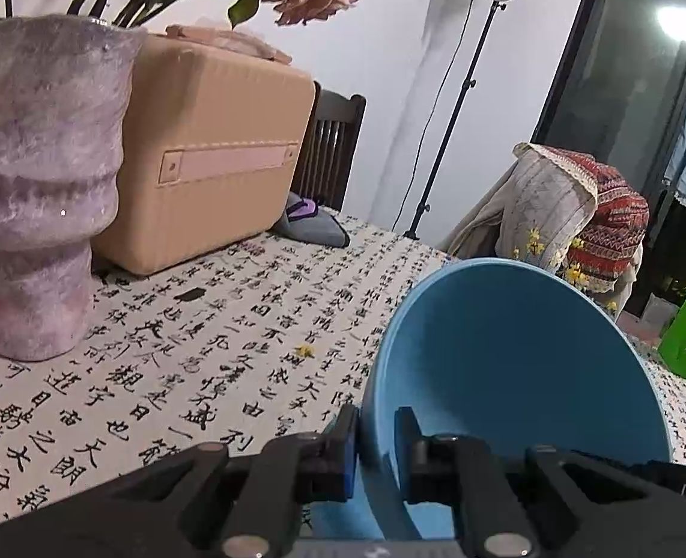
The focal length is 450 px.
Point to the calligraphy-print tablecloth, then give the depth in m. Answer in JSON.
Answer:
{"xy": [155, 363], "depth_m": 0.343}

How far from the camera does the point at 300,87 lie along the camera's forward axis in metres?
0.559

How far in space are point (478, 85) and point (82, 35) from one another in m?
1.981

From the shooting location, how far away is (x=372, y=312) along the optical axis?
544mm

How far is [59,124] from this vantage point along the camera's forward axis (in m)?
0.228

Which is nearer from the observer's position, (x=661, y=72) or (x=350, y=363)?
(x=350, y=363)

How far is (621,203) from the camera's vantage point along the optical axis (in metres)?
1.160

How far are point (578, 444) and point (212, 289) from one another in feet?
1.292

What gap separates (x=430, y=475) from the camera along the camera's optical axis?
93 millimetres

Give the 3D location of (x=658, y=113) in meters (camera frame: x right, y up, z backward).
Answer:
(1.590, 0.884, -1.774)

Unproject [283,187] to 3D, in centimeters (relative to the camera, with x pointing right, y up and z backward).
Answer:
(-8.7, 13.1, -63.7)

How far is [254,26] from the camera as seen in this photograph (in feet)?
2.297

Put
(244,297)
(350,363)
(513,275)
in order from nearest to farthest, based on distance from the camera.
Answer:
(513,275) < (350,363) < (244,297)

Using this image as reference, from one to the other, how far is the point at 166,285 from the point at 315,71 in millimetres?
747

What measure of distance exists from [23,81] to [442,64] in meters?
1.955

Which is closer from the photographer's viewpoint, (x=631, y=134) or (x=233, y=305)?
(x=233, y=305)

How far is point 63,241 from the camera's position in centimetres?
26.4

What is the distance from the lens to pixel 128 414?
0.285m
